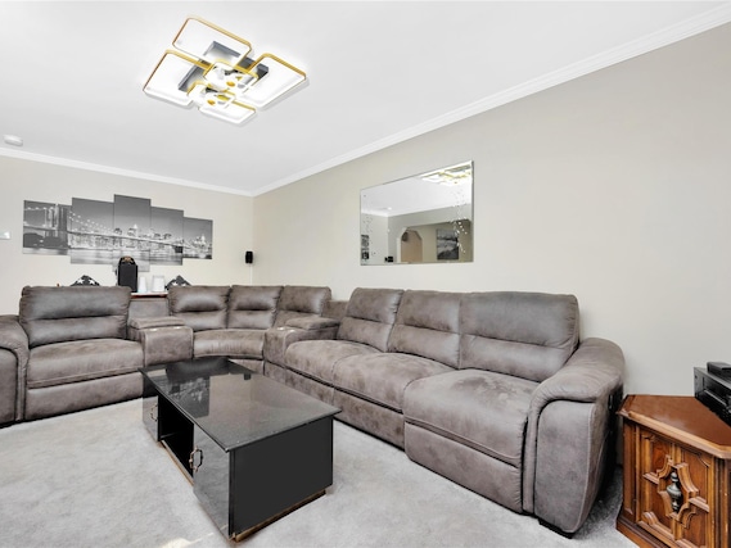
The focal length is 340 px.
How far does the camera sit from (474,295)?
8.35ft

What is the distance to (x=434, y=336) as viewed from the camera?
2685 mm

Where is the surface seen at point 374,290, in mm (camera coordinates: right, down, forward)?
(100, 164, 3375)

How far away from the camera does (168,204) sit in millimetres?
5245

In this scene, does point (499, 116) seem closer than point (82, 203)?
Yes

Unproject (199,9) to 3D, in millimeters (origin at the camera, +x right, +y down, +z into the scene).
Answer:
(-886, -1428, 1905)

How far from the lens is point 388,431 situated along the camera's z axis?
7.28 feet

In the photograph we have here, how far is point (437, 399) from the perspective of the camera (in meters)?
1.88

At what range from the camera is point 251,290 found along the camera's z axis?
4.67 metres

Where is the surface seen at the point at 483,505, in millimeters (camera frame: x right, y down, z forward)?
(583, 1130, 1652)

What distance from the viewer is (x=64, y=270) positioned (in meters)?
4.51

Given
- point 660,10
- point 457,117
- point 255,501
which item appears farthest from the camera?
point 457,117

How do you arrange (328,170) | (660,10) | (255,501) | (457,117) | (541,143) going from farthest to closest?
(328,170) > (457,117) > (541,143) > (660,10) > (255,501)

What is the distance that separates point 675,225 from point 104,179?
607 centimetres

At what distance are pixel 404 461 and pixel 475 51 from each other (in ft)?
8.54

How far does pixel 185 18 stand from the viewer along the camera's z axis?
2.00 meters

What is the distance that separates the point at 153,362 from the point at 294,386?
1.37 metres

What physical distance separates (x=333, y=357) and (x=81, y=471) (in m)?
1.59

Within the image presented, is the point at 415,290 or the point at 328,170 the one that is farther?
the point at 328,170

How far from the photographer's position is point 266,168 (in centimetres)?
479

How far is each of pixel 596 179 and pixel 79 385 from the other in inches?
167

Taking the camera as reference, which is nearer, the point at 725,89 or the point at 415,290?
the point at 725,89

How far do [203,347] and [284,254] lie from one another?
198 cm
